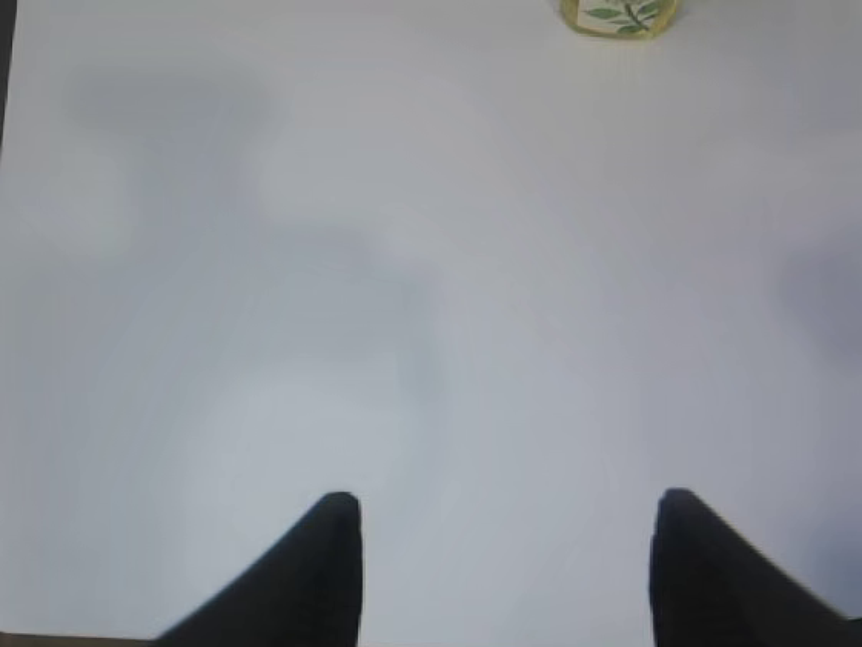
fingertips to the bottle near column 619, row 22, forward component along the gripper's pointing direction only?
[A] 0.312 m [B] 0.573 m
A
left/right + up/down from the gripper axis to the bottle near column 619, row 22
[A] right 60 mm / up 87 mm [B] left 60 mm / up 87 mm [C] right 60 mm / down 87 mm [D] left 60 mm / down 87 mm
A
